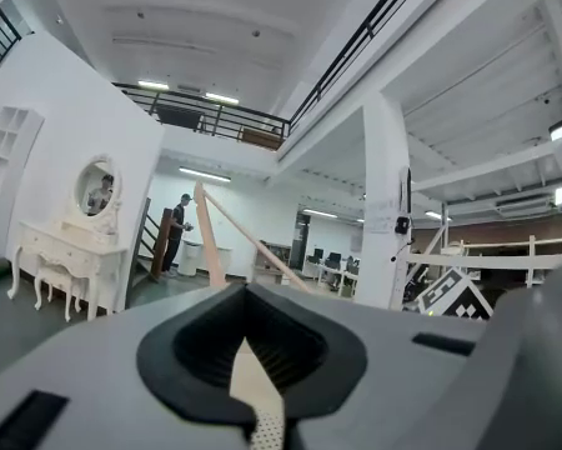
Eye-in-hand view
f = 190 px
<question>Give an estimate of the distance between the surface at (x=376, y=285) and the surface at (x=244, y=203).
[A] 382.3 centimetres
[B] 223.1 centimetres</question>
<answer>A</answer>
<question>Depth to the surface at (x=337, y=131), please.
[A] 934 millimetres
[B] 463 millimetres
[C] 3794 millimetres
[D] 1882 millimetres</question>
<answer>D</answer>
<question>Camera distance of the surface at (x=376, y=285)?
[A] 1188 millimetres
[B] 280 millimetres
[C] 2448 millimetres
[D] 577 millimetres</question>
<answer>A</answer>
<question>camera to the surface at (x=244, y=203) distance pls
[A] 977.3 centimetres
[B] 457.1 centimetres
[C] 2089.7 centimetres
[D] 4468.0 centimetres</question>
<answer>B</answer>
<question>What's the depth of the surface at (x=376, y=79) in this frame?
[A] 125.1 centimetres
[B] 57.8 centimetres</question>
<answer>A</answer>
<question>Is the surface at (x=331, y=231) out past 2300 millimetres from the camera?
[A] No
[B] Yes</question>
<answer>B</answer>
